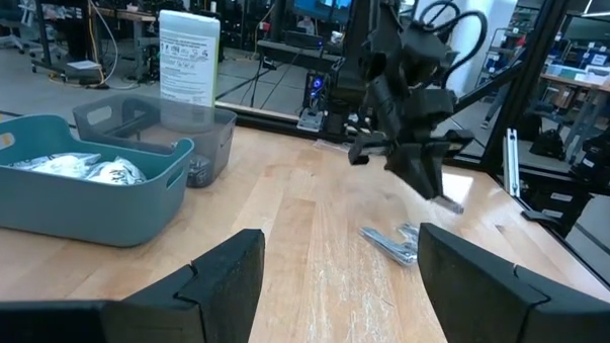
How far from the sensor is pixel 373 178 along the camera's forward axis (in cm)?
59.0

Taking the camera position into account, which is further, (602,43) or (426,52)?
(602,43)

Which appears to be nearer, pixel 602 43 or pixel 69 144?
pixel 69 144

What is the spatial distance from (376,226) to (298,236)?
4.51 inches

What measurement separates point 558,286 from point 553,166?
91.0 centimetres

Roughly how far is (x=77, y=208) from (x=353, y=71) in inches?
21.37

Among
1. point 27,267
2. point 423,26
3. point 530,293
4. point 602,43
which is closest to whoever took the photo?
point 530,293

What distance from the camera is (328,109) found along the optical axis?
730mm

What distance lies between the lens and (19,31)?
13.464ft

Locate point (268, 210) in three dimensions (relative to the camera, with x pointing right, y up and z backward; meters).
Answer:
(-0.048, -0.052, -0.435)

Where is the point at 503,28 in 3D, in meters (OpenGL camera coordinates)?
(2.462, 1.771, -4.025)

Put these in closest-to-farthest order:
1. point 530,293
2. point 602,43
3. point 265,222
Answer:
1. point 530,293
2. point 265,222
3. point 602,43

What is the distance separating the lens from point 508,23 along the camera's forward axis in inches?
156.25

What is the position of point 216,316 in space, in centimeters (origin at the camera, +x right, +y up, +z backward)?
(-1.8, -2.9, -6.5)

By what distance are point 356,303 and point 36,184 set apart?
30.6 centimetres

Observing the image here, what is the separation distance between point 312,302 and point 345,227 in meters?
0.141

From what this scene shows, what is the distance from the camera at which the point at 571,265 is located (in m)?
0.423

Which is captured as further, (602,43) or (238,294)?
(602,43)

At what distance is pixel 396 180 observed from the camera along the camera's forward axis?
23.42 inches

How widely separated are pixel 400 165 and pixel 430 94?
100 mm

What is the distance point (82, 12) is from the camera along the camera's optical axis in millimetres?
3637

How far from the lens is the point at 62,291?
269 mm

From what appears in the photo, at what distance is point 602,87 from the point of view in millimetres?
3259
